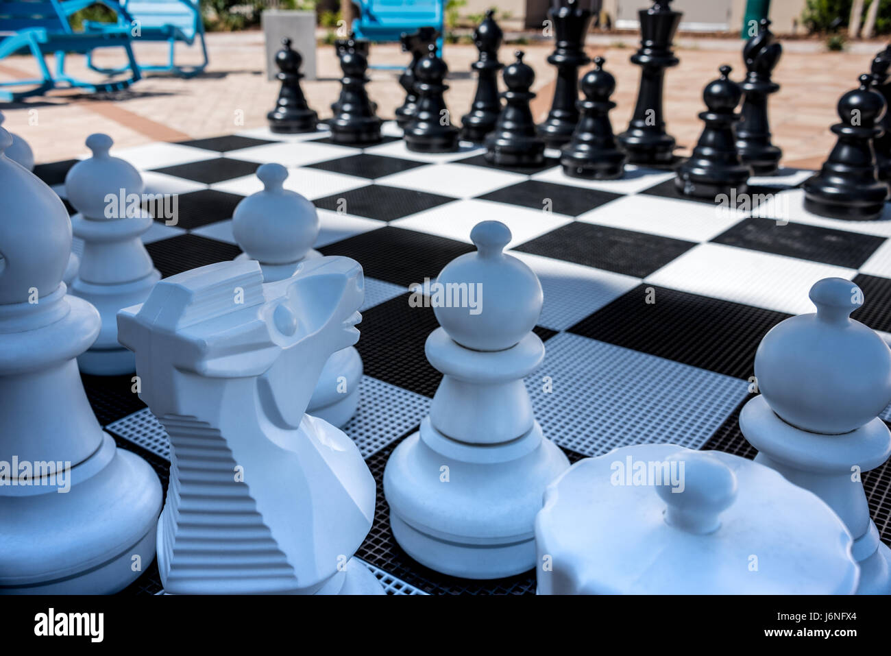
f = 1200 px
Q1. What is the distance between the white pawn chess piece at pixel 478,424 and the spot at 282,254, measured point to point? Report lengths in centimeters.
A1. 38

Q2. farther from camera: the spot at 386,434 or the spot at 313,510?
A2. spot at 386,434

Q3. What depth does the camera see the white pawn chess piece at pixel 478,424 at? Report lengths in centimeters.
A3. 140

